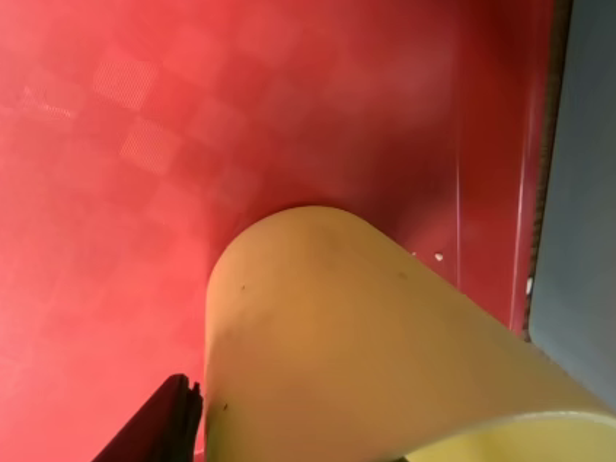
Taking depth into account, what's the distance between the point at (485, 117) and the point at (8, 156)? 12.6 centimetres
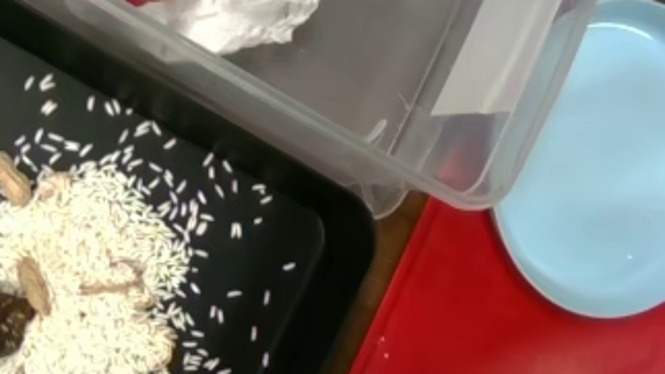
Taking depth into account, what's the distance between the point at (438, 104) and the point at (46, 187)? 18.8 centimetres
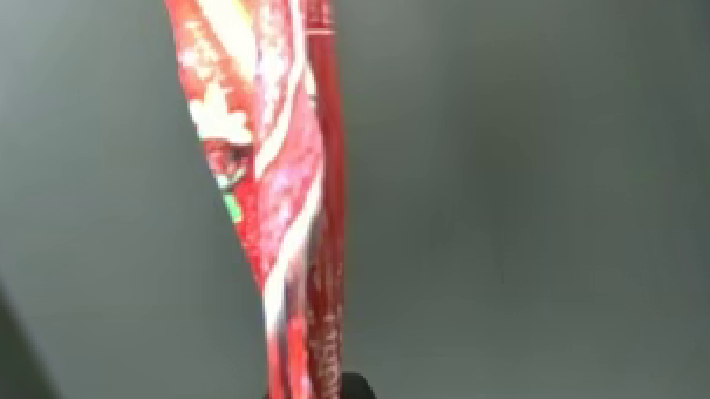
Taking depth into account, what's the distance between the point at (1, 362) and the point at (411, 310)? 8.2 centimetres
